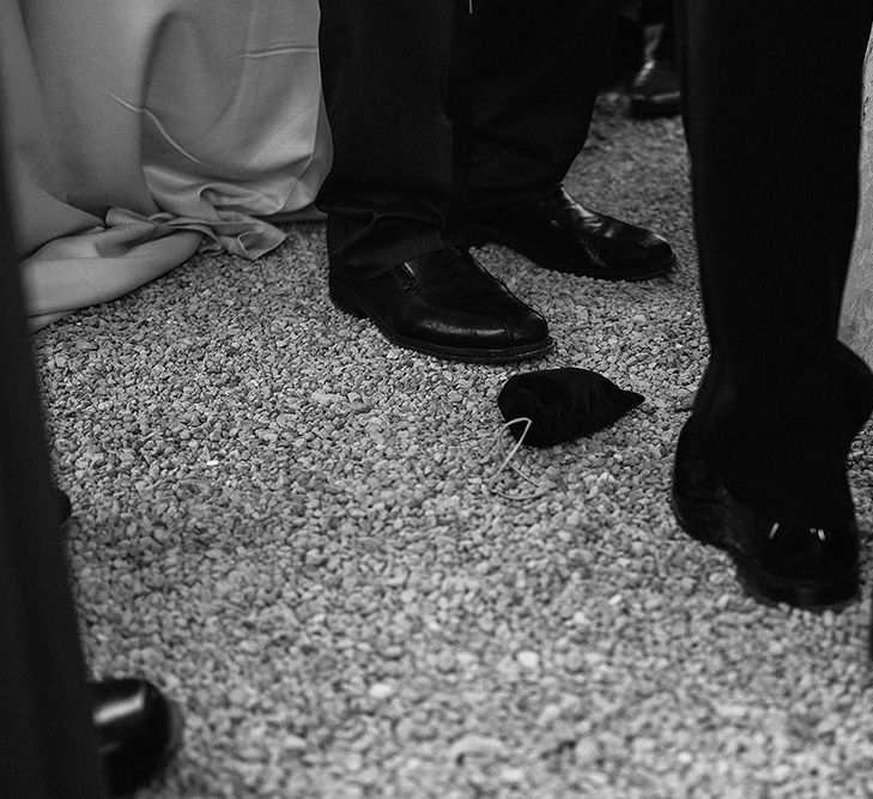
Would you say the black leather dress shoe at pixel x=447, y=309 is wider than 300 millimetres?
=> nope
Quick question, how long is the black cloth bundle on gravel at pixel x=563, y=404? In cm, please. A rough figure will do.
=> about 16 centimetres
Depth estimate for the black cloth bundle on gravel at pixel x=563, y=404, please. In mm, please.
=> about 2051 millimetres
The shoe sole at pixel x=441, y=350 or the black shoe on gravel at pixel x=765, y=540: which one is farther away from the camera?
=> the shoe sole
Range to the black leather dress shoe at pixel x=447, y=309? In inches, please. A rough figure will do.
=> about 88 inches
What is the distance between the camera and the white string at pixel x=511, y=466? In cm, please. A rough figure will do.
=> about 203 centimetres
